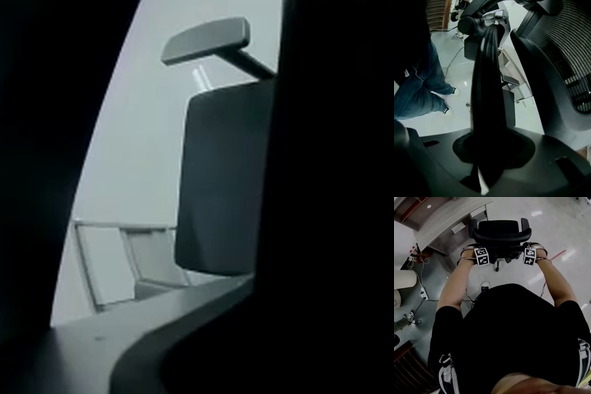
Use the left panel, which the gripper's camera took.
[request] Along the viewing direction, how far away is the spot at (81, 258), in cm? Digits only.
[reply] 70.7
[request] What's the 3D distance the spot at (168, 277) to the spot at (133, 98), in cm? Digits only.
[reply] 140.5
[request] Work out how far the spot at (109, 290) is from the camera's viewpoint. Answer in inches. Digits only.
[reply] 28.1
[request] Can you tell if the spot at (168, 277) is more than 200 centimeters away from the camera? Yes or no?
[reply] no
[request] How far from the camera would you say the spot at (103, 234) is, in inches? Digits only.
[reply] 31.5
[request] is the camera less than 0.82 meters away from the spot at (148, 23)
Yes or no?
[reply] no
